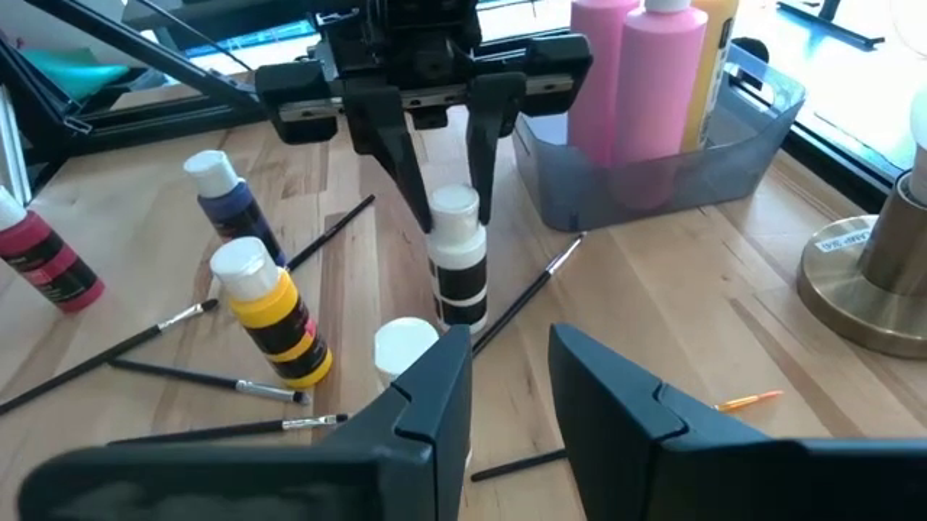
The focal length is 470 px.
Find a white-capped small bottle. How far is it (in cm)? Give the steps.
Position in the image: (455, 240)
Endpoints: (429, 259), (486, 257)
Size in the image = √((486 − 429)² + (259 − 257)²) = 57 px
Real size ≈ 3.1 cm
Distance = focal length × real size ÷ size in the image = 470 × 3.1 ÷ 57 = 25.6 cm
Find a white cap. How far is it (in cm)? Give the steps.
Position in the image: (242, 267)
Endpoints: (228, 243), (262, 295)
Size in the image = √((262 − 228)² + (295 − 243)²) = 62 px
Real size ≈ 3.1 cm
Distance = focal length × real size ÷ size in the image = 470 × 3.1 ÷ 62 = 23.5 cm
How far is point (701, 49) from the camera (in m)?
0.291
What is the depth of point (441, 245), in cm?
24.9
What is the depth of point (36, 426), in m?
0.287
